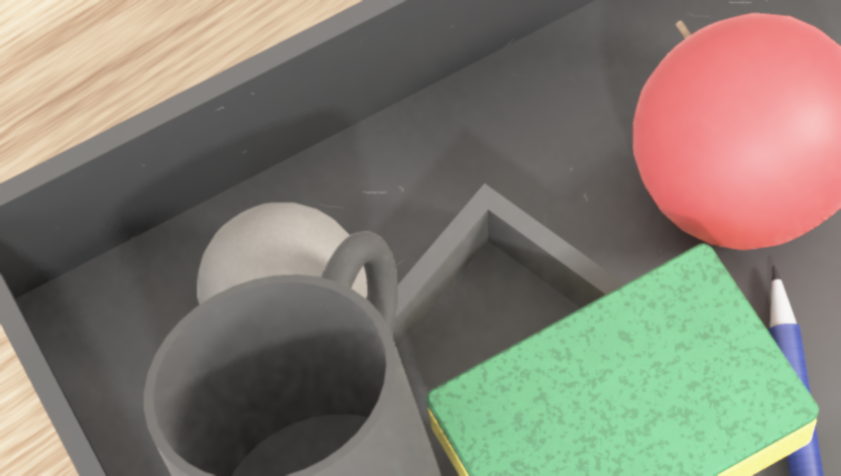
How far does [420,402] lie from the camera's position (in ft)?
2.529

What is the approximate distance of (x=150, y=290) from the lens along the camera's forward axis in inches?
31.17

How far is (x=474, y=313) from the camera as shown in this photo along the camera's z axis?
2.567 feet

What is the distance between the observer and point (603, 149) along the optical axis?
31.80 inches

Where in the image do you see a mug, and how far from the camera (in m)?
[291, 378], 0.718 m

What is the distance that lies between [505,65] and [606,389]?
157 mm

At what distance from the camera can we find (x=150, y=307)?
0.789 m

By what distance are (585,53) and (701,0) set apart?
0.048 meters

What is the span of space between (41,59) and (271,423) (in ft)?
0.601

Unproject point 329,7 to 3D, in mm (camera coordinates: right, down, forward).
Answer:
(-33, -85, 835)

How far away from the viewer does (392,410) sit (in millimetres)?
650

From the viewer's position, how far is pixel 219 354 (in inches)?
27.39

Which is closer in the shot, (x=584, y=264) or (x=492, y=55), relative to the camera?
(x=584, y=264)

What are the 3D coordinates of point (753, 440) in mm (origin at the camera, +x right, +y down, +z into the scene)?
(103, 63, 702)

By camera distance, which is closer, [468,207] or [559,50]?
[468,207]

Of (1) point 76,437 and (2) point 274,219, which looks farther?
(2) point 274,219

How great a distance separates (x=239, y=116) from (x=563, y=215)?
0.400 ft

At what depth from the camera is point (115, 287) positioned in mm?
793
